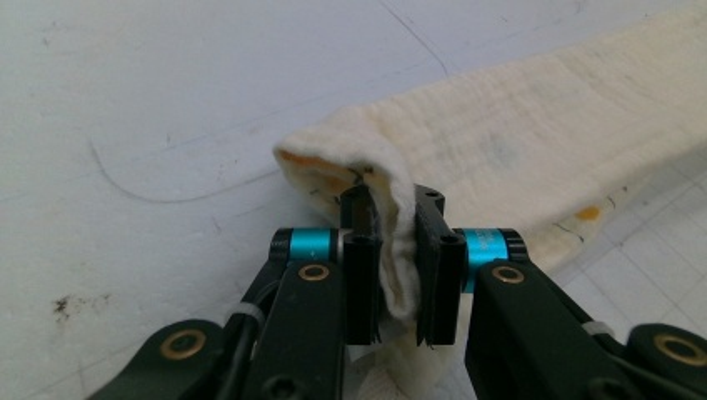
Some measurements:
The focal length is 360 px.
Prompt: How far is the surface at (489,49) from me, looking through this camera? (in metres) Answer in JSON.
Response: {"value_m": 0.181}

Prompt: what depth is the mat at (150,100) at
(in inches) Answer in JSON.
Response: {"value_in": 5.2}

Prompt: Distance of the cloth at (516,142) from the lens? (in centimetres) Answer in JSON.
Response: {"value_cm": 13.2}

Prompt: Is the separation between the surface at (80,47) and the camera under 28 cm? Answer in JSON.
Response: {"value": true}

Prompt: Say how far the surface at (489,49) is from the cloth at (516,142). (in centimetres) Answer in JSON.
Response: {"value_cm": 7.4}

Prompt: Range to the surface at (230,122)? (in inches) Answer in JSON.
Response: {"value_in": 5.2}

